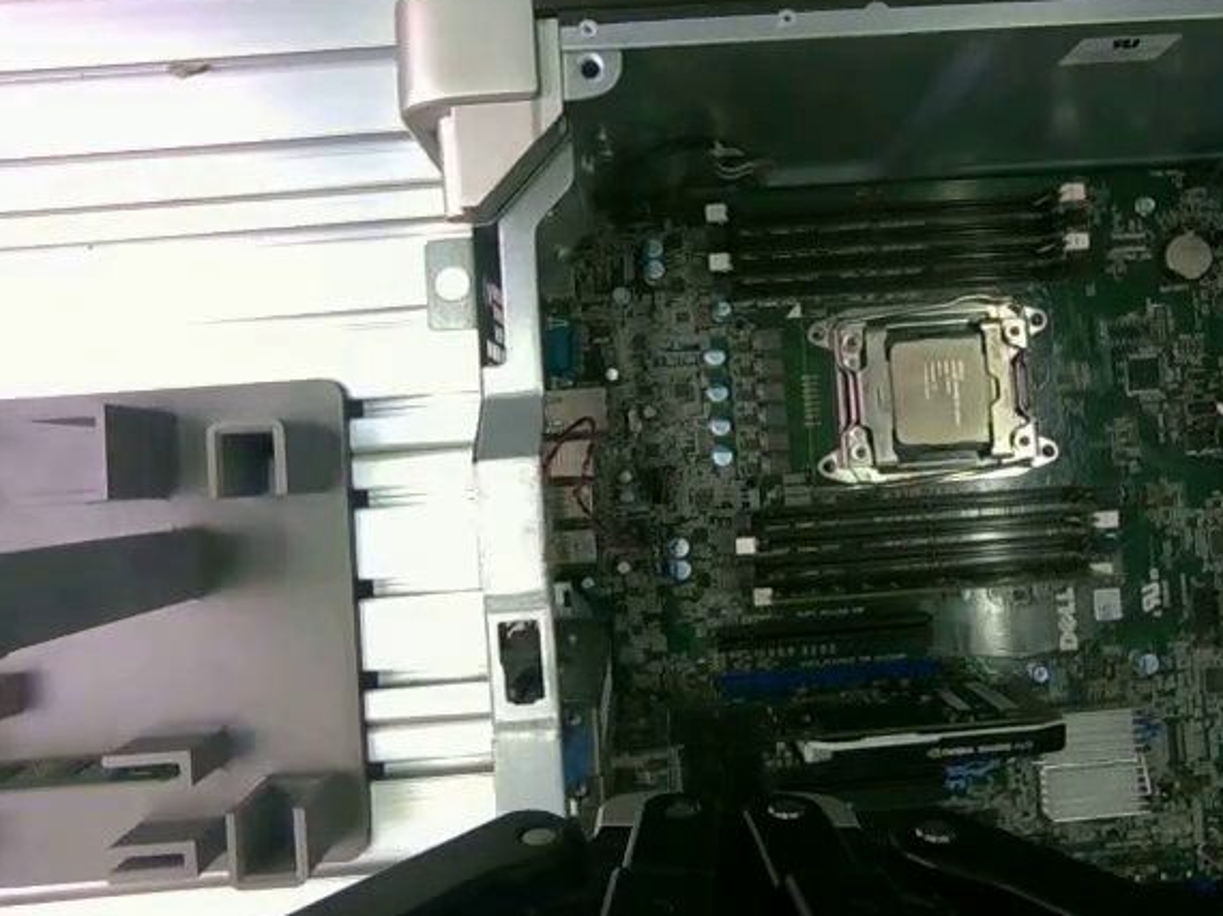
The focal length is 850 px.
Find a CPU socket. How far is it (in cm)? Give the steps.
Location: (927, 374)
Edges: (925, 304), (940, 477)
Size in the image = sqrt((940 - 925)^2 + (477 - 304)^2) = 174 px
Physical size: about 7.3 cm
Distance from the camera = focal length * physical size / size in the image = 850 * 7.3 / 174 = 35.7 cm
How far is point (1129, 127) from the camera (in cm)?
32.1
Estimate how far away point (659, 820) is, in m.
0.111
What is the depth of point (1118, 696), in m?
0.358
